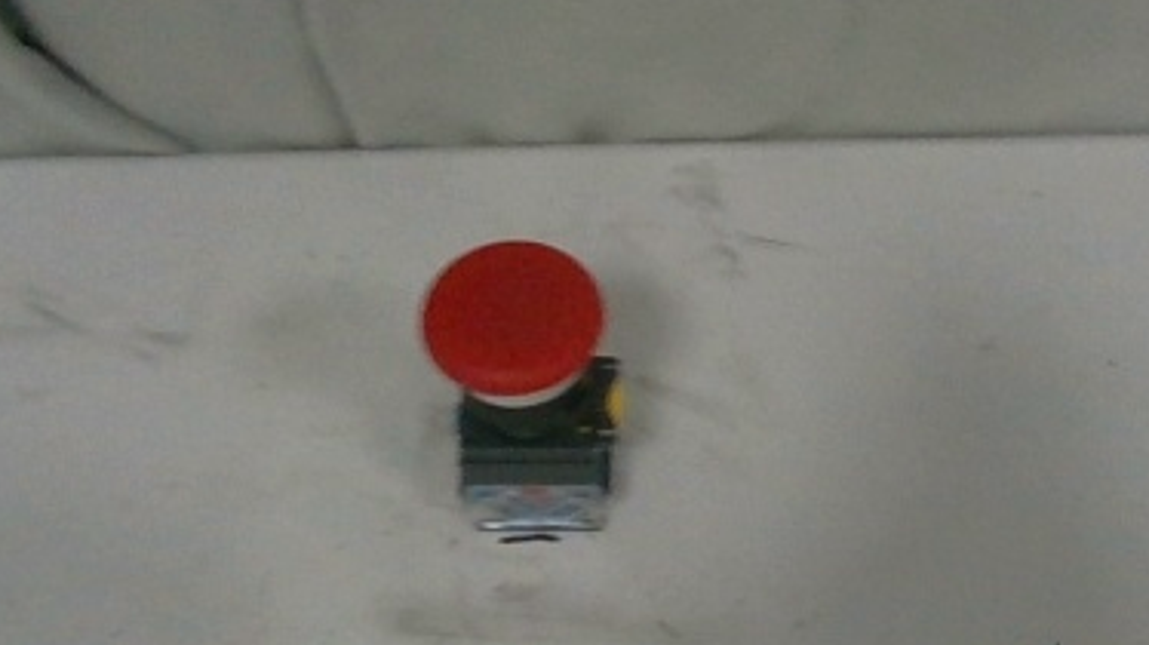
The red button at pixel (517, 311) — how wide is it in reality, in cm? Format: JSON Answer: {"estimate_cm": 3.6}
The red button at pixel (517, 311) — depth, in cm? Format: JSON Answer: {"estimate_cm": 25.1}
